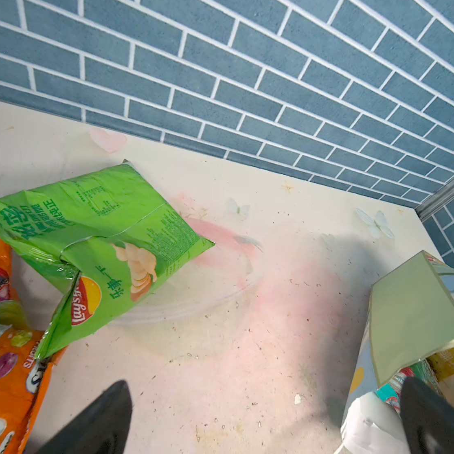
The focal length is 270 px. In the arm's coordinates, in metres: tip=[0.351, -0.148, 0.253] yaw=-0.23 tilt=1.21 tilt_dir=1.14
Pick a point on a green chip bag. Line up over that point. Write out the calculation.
Green chip bag: at (103, 227)
Where the gripper would land: (142, 447)
Gap right in the image ≈ -0.092 m
Gap up in the image ≈ 0.158 m
Image right, in the arm's axes = (cos(yaw), sin(yaw)) = (cos(-0.23), sin(-0.23)) = (0.974, -0.228)
Image up, in the arm's axes = (-sin(yaw), cos(yaw)) = (0.228, 0.974)
Move = gap right × image right + gap up × image up = -0.092 × (0.974, -0.228) + 0.158 × (0.228, 0.974) = (-0.054, 0.175) m
New position = tip + move = (0.351, -0.148) + (-0.054, 0.175) = (0.297, 0.027) m
Distance to move = √((-0.054)² + 0.175²) = 0.183 m
Lined up already (within 0.02 m)? 0.183 ≥ 0.02, so no
